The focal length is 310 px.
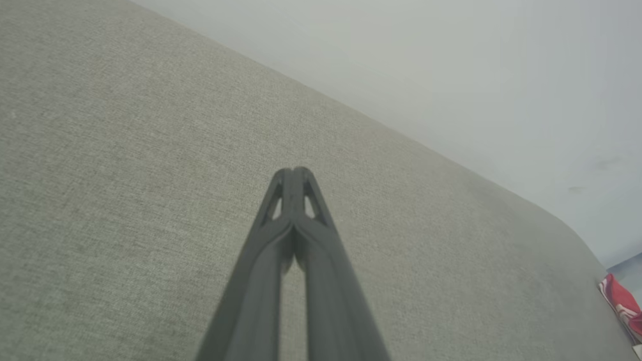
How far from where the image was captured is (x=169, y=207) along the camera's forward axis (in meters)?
0.208

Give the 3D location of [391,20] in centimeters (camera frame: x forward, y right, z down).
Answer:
(53.4, 12.5, -28.1)

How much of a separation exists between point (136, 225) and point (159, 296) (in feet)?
0.152

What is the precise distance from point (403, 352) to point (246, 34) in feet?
1.763

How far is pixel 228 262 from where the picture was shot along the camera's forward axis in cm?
20.7

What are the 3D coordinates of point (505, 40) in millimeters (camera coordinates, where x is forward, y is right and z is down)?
(558, 337, -255)

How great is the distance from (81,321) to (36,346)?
0.063ft

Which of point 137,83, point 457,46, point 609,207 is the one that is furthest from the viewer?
point 609,207

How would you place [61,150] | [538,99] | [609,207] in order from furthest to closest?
1. [609,207]
2. [538,99]
3. [61,150]

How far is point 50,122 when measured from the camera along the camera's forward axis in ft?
0.657

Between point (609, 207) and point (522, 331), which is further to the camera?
point (609, 207)

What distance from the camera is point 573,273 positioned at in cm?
47.3

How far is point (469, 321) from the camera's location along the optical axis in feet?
0.946

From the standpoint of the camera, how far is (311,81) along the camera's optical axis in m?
0.610

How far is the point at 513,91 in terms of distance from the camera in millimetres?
627

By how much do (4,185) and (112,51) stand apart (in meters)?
0.170

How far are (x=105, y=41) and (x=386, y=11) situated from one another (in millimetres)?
431

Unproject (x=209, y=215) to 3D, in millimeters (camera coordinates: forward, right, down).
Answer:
(220, -78, 25)

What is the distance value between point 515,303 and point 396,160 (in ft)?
0.657

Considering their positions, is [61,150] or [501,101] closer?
[61,150]

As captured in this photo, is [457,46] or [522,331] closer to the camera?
[522,331]

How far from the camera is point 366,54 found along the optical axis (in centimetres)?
57.5

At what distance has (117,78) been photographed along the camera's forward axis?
25.7cm
